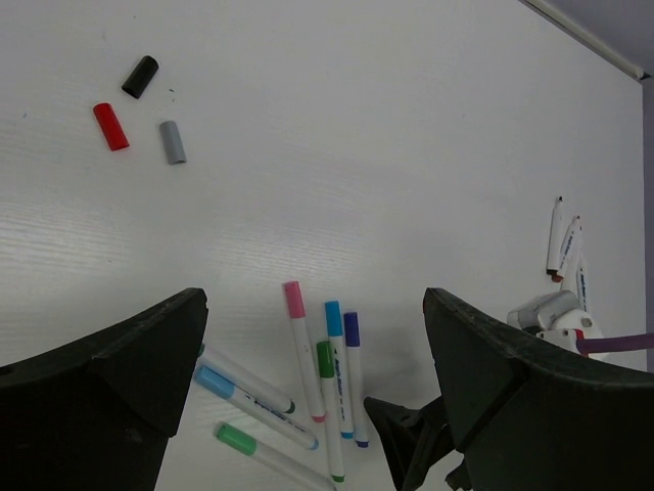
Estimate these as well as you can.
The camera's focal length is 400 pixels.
Can you tell how far pixel (481, 263) is from the camera? -> about 461 millimeters
Range to pixel (361, 323)? -> about 373 millimeters
Which has the lower depth value, pixel (404, 306) or pixel (222, 352)? -> pixel (222, 352)
